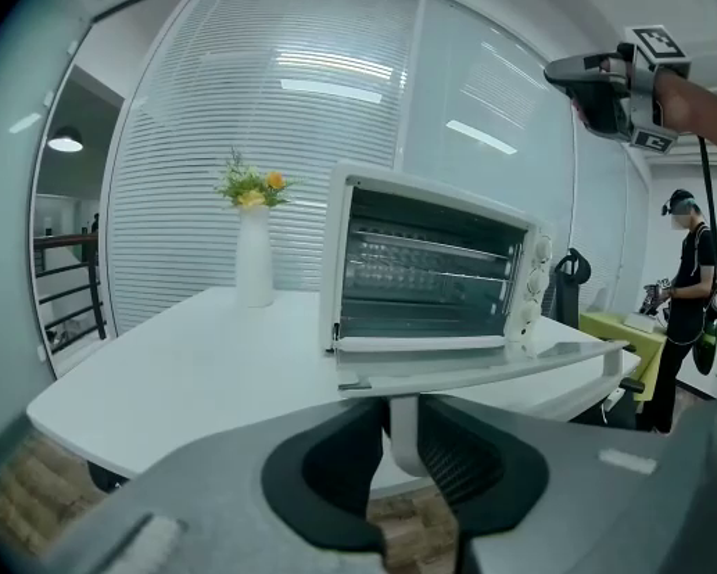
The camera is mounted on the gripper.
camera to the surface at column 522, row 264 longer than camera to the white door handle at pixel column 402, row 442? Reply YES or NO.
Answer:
YES
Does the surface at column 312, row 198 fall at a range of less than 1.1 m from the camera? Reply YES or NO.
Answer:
YES
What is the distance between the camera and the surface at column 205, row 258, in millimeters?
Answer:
It's 647 mm away.
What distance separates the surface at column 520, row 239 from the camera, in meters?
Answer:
Approximately 0.319 m.
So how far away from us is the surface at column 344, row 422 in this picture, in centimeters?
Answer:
Roughly 7.6 cm from the viewpoint.
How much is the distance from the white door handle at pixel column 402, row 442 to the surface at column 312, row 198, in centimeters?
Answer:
Close to 69.7 cm.
